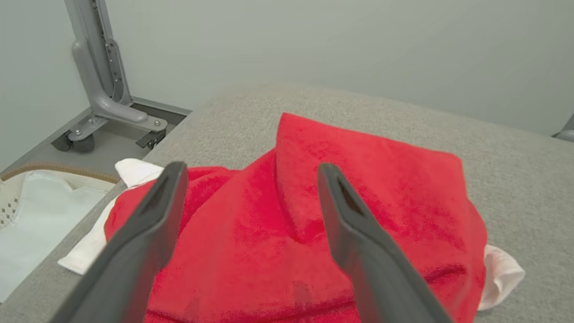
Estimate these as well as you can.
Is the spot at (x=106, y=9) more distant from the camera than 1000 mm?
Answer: No
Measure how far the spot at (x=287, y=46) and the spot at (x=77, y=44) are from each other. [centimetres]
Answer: approx 47.4 cm
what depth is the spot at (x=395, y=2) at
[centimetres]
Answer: Maybe 56.0 cm.
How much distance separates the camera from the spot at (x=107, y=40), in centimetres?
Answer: 74.8 cm.
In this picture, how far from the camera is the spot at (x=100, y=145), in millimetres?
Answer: Close to 815 mm.
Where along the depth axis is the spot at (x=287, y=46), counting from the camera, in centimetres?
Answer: Approximately 65.2 cm.
